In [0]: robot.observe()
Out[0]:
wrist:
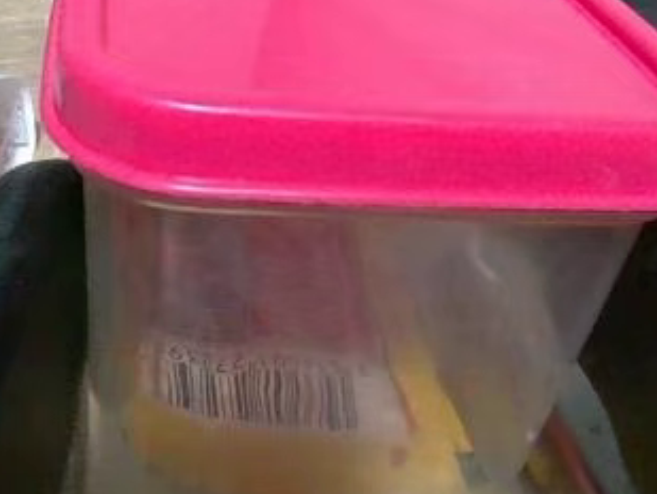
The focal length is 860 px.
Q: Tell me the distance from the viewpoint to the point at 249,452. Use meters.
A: The depth is 0.101 metres.
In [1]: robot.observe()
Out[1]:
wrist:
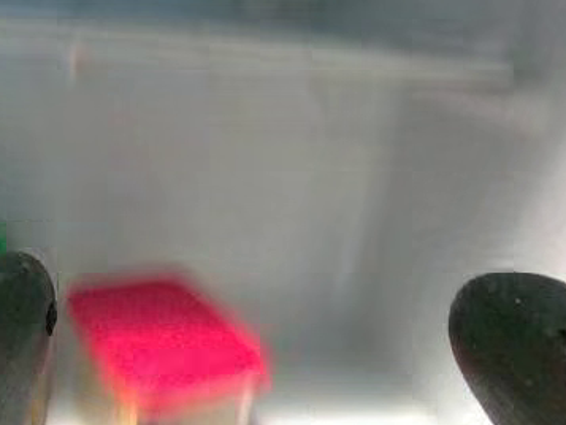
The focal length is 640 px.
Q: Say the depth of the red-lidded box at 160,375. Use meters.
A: The depth is 0.252 metres.
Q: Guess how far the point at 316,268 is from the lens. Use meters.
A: Its depth is about 0.389 metres.
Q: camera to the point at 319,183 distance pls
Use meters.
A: Depth: 0.371 metres.
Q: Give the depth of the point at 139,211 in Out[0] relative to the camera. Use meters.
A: It's roughly 0.070 metres from the lens.
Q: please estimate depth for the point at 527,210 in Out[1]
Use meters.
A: Depth: 0.287 metres.
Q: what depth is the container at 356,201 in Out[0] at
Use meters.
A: It's about 0.068 metres away.
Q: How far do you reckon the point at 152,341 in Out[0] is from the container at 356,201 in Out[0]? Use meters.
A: Best guess: 0.028 metres.
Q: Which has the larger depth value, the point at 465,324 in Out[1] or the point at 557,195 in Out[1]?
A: The point at 557,195 in Out[1], by depth.
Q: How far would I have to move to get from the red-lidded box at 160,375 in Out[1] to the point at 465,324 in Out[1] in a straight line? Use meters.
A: 0.178 metres or so.
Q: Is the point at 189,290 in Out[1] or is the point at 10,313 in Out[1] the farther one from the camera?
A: The farther one is the point at 189,290 in Out[1].
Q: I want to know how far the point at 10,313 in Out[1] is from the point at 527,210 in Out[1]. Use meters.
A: It comes to 0.251 metres.
